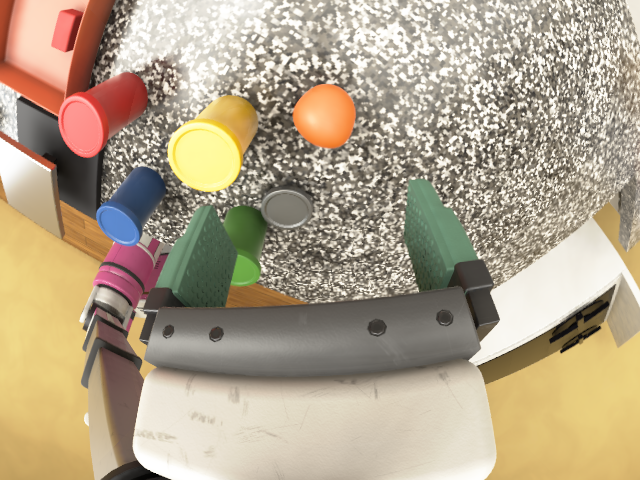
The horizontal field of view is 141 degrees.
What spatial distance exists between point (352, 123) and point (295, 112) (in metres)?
0.051

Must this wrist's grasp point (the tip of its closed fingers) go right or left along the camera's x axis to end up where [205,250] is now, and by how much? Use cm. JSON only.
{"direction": "left", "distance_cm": 4.8}

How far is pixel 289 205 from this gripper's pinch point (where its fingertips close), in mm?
185

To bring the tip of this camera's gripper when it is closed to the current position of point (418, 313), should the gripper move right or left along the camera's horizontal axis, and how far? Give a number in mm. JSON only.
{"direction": "right", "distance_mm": 29}

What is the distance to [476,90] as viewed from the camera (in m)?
0.210

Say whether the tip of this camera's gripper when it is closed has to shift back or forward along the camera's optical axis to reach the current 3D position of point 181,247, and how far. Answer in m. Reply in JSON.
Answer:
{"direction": "back", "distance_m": 0.029}

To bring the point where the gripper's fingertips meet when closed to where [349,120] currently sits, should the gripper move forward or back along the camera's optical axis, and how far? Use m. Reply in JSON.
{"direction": "forward", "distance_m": 0.075}

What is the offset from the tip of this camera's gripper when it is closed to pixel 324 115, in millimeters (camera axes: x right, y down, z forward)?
(7, -90, 63)

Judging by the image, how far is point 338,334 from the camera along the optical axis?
0.061m

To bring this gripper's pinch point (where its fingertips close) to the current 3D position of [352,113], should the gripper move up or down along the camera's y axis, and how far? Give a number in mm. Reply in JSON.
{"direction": "up", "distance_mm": 100}

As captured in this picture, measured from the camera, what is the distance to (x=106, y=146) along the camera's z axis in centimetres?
24.5

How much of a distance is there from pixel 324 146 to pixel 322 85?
0.055 meters

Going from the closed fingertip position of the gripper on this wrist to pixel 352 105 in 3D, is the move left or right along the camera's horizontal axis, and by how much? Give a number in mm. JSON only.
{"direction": "right", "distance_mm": 32}

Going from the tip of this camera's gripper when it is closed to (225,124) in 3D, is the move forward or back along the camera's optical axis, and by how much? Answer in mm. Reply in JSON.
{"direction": "forward", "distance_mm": 51}

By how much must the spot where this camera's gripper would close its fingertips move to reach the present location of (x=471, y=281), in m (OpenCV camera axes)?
(0.050, 0.023, -0.061)

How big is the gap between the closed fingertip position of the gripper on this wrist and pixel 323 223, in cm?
22.1

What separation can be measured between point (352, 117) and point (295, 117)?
1.94 inches

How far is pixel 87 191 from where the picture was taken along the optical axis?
275 mm

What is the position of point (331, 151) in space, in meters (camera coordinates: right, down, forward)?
(0.013, -0.097, 0.274)

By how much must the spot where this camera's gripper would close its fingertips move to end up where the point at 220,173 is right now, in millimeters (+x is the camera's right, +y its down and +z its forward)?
(-77, -44, 66)
